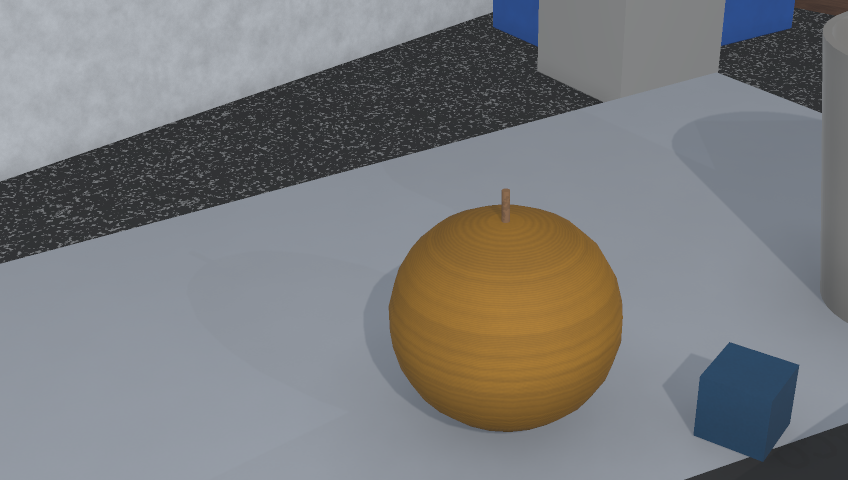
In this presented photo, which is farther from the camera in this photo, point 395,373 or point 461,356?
point 395,373

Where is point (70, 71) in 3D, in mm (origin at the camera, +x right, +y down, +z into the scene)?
(-882, -421, 2735)

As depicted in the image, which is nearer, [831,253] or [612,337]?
[612,337]

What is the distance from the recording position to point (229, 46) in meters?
3.06

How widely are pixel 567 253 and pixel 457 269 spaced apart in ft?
0.11

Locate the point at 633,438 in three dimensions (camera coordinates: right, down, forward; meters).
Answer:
(0.065, 0.062, 0.340)

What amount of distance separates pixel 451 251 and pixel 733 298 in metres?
0.14

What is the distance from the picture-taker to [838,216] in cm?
37.9

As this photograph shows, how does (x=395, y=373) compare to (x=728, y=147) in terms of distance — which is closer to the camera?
(x=395, y=373)

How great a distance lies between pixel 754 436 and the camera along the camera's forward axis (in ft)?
1.07

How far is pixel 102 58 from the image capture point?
9.146 ft

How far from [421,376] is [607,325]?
57 millimetres

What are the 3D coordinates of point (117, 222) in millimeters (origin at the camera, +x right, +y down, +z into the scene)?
(-693, -40, 2479)

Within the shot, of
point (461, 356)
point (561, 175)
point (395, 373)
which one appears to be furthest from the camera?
point (561, 175)

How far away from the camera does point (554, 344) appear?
0.31 metres

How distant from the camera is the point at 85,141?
2.83 meters

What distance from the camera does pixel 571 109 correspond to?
118.10 inches

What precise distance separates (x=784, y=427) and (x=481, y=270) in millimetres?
110

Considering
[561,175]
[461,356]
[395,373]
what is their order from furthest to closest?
[561,175] → [395,373] → [461,356]

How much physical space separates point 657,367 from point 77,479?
19.1 cm

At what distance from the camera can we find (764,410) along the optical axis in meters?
0.32

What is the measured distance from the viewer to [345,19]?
3.34 m

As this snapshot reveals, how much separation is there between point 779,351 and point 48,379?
253 mm
